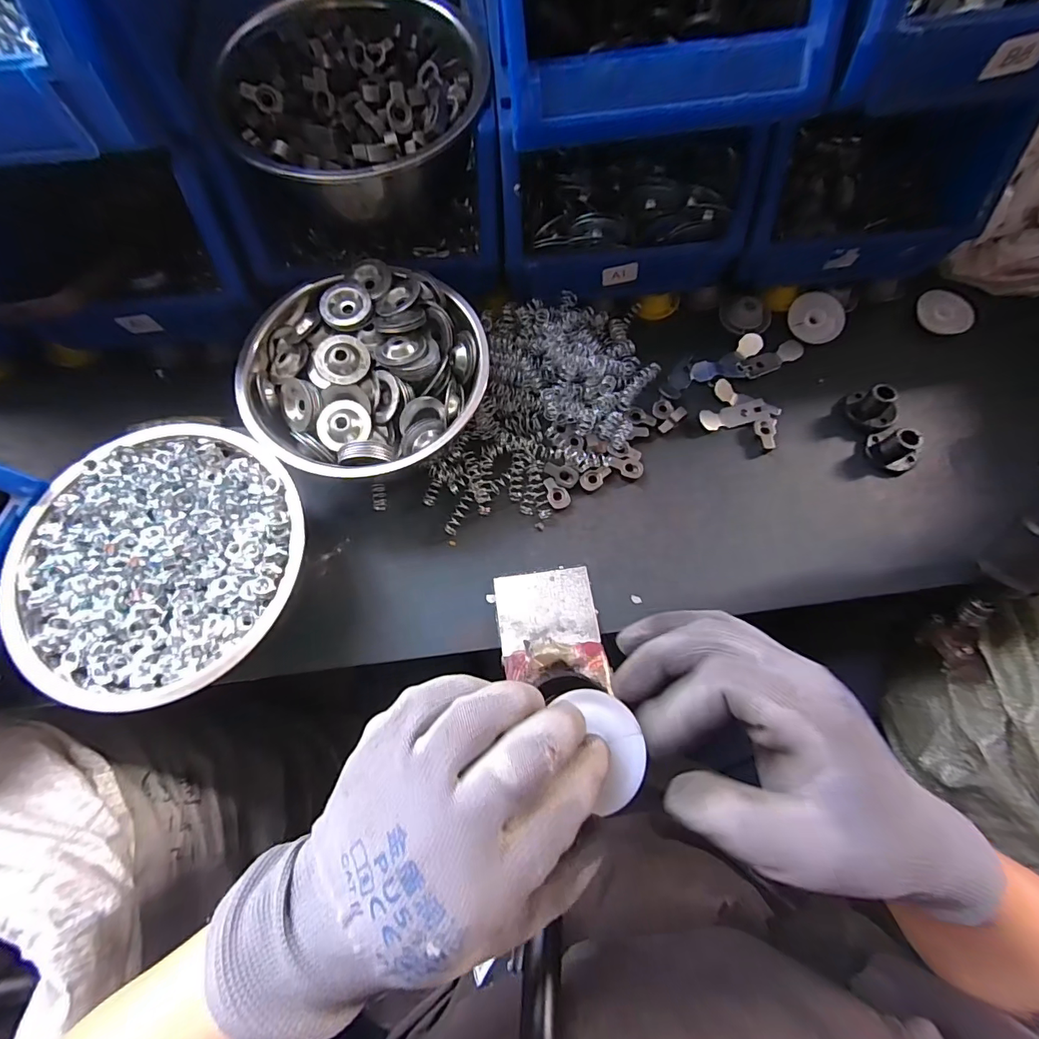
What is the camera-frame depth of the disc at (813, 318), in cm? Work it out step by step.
Edge pixels: (786, 318), (846, 318)
Actual size across the line of sight ≈ 5.7 cm
Apparent size = 846 - 786 = 60 px
Focal length ≈ 460 px
Distance = focal length · actual size / apparent size = 460 · 5.7 / 60 = 43.7 cm
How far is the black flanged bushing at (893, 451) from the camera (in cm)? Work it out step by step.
Edge pixels: (863, 446), (922, 446)
Actual size across the line of sight ≈ 4.9 cm
Apparent size = 922 - 863 = 59 px
Distance = focal length · actual size / apparent size = 460 · 4.9 / 59 = 38.2 cm
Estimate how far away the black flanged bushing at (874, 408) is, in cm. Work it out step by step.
Edge pixels: (843, 408), (897, 408)
Actual size across the line of sight ≈ 4.7 cm
Apparent size = 897 - 843 = 54 px
Distance = focal length · actual size / apparent size = 460 · 4.7 / 54 = 40.0 cm
